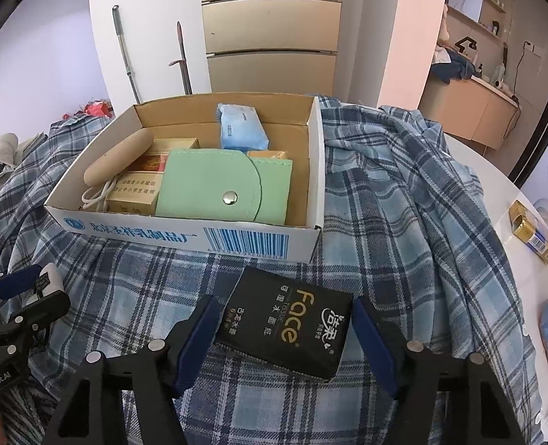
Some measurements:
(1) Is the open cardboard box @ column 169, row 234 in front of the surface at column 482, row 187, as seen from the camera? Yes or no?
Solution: Yes.
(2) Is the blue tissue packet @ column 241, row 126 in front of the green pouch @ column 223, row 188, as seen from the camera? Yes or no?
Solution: No.
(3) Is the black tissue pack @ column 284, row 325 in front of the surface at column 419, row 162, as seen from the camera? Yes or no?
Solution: Yes.
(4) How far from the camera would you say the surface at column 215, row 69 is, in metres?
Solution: Roughly 0.794 metres.
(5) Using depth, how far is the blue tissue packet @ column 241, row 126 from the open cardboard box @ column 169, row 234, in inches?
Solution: Roughly 4.6 inches.
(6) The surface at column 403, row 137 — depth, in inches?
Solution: Roughly 7.2 inches.
